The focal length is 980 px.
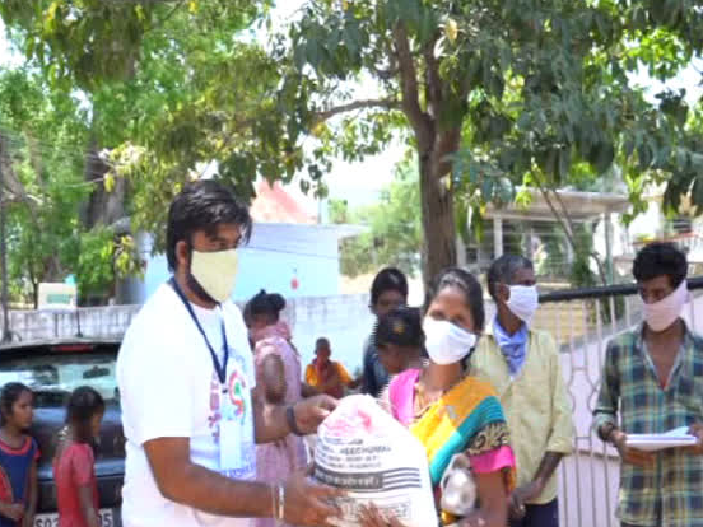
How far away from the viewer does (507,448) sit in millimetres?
2612

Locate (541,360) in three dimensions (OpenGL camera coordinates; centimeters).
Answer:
(77, -39, -400)

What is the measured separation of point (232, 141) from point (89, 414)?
324 centimetres

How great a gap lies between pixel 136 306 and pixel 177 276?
16821mm

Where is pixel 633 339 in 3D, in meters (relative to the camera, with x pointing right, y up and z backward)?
(1.07, -0.29, -3.77)

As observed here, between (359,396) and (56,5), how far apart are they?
484 centimetres

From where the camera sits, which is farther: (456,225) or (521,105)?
(456,225)

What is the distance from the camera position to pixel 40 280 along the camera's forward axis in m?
23.2

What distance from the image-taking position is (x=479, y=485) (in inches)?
102

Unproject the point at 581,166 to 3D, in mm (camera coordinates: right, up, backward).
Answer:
(1784, 756, -7730)

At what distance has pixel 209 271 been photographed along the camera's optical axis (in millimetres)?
2488

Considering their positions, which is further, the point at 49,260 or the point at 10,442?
the point at 49,260

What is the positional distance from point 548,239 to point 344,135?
550 inches

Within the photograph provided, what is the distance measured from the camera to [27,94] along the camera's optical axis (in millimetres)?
15798

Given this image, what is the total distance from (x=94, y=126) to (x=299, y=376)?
38.9 ft

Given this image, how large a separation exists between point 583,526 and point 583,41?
258 cm

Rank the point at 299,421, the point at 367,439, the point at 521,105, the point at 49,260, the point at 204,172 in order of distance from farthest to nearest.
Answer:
the point at 49,260 > the point at 204,172 > the point at 521,105 > the point at 299,421 > the point at 367,439

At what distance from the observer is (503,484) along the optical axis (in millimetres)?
2640

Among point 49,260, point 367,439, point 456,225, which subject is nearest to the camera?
point 367,439

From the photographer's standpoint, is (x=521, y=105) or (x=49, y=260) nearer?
(x=521, y=105)

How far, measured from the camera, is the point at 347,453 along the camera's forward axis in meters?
2.26

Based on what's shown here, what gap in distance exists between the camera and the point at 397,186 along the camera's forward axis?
52.3 meters

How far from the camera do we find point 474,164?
13.9 ft
